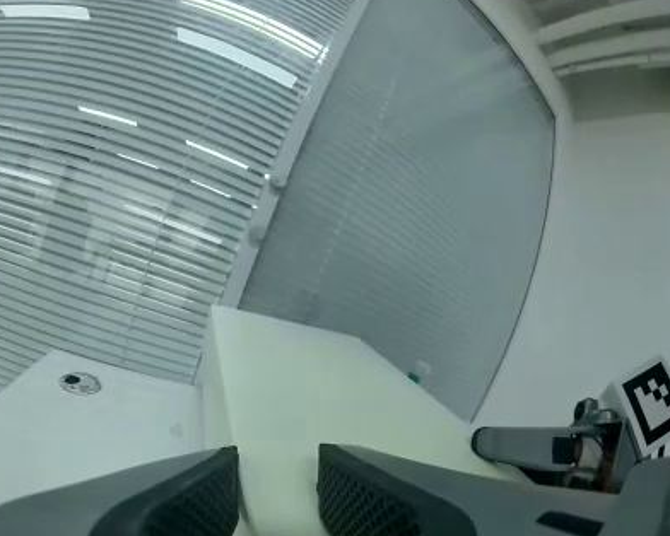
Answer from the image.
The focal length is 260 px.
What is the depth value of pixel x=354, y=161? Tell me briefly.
Relative to the camera, pixel x=354, y=161 sits at a depth of 59.7 cm.
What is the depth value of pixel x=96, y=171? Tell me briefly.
Relative to the camera, pixel x=96, y=171 sits at a depth of 34.2 cm.
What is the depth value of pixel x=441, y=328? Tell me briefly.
Relative to the camera, pixel x=441, y=328 sits at a depth of 78.3 cm.
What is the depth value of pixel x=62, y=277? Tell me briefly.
Relative to the camera, pixel x=62, y=277 sits at a depth of 31.1 cm.
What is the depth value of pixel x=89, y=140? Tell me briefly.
Relative to the camera, pixel x=89, y=140 sits at a depth of 33.1 cm.
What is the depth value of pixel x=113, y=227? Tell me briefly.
Relative to the camera, pixel x=113, y=227 sits at a depth of 36.2 cm.
